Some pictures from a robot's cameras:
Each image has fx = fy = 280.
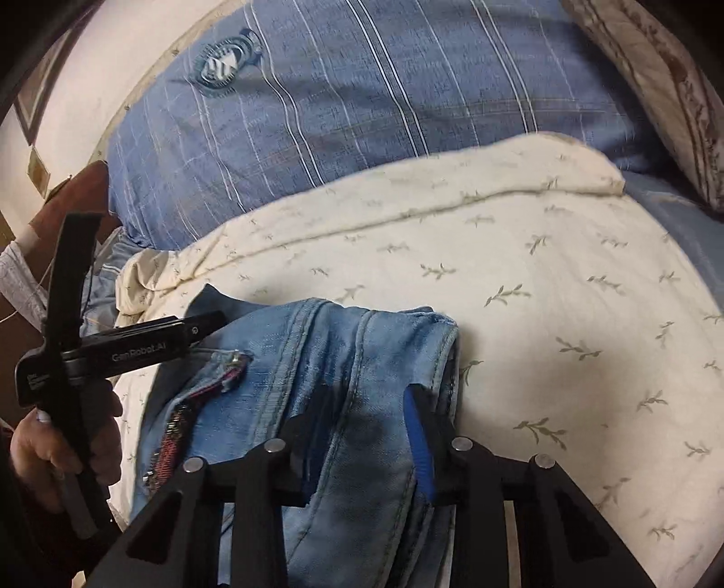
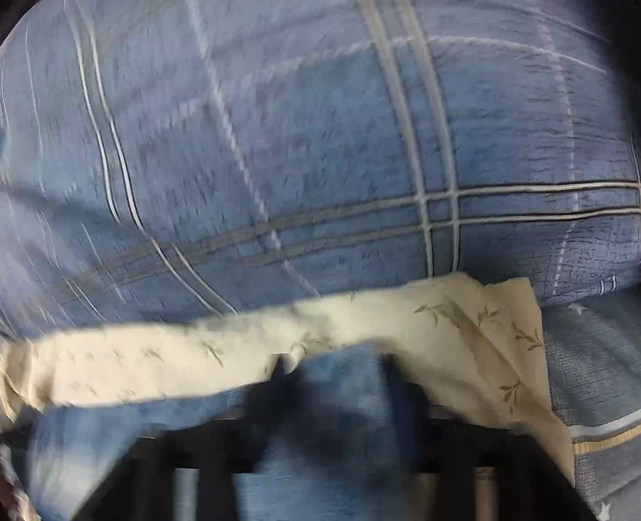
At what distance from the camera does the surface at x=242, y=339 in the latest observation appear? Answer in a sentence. It's about 16.5 cm away.
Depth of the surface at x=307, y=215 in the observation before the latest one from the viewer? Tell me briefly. Depth: 32.1 cm.
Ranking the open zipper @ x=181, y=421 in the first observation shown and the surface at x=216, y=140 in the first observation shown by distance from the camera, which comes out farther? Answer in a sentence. My answer is the surface at x=216, y=140 in the first observation shown.
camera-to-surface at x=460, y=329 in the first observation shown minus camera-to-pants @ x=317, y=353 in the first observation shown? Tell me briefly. By about 2.3 cm.
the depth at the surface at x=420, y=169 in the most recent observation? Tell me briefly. Around 10.2 cm.
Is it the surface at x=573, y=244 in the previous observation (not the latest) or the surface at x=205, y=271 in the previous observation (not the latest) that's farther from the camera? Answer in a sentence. The surface at x=205, y=271 in the previous observation (not the latest) is more distant.
